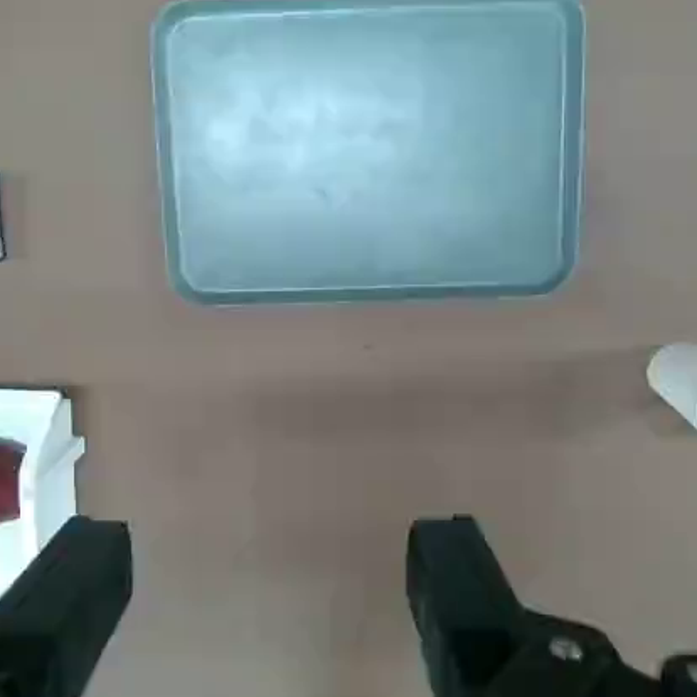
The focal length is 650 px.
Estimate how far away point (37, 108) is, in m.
0.549
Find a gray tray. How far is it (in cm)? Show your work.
Location: (364, 142)
Edges: (158, 149), (581, 140)
Apparent size = sqrt((581 - 158)**2 + (149 - 140)**2) = 423 px
True size ~ 35.4 cm
Depth = focal length * true size / apparent size = 650 * 35.4 / 423 = 54.4 cm
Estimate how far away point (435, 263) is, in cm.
56.2
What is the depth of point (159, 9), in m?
0.531
